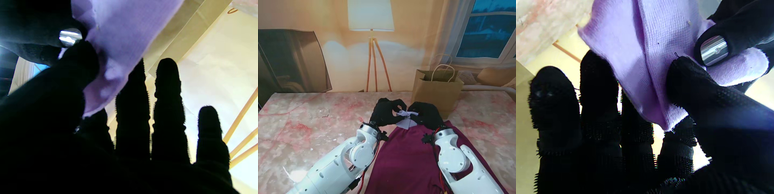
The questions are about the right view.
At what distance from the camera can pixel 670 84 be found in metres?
0.083

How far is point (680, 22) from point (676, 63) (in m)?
0.027

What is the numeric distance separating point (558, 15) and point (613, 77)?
371 mm

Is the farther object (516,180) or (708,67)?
(516,180)

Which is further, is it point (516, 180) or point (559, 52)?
point (559, 52)

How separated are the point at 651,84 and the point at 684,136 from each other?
0.040m

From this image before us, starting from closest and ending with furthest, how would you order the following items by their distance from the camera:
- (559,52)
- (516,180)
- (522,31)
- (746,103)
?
(746,103), (516,180), (522,31), (559,52)

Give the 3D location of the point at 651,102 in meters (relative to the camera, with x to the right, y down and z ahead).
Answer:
(0.004, 0.003, 0.092)

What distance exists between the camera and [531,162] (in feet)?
0.605

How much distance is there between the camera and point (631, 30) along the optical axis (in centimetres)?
8.1

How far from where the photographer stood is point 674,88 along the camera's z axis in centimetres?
7.9

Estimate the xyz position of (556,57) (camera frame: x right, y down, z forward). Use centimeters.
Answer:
(-28.4, -12.6, 45.7)

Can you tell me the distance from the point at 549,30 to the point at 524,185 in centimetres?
34.6

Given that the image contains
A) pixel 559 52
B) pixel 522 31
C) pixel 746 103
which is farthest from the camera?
pixel 559 52

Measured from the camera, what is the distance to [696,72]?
0.239ft

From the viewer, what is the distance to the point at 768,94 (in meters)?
0.873

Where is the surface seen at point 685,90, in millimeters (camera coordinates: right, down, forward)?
(19, -3, 72)

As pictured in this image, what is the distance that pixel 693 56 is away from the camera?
96mm

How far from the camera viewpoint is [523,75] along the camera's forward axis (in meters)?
0.205

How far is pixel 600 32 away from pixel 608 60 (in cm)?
1.4

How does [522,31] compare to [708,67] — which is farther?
[522,31]

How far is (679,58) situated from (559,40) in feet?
1.607

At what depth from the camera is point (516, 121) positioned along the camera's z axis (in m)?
0.188
